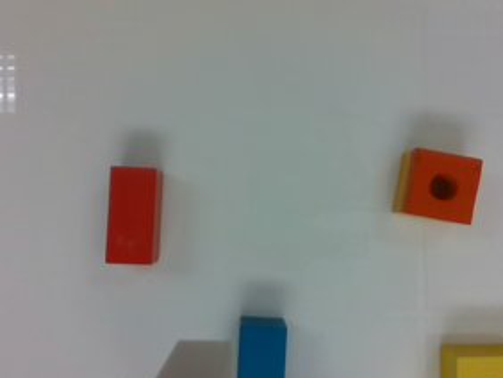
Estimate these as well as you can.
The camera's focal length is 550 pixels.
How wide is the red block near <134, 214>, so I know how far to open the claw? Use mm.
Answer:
30 millimetres, roughly.
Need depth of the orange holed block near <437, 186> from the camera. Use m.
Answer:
It's 0.34 metres away.
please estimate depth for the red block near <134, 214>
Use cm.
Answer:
It's roughly 33 centimetres from the lens.
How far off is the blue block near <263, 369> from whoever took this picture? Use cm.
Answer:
33 centimetres.
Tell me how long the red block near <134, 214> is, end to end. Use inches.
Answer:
Probably 2 inches.
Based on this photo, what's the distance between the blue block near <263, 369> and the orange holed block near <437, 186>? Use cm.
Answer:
~16 centimetres
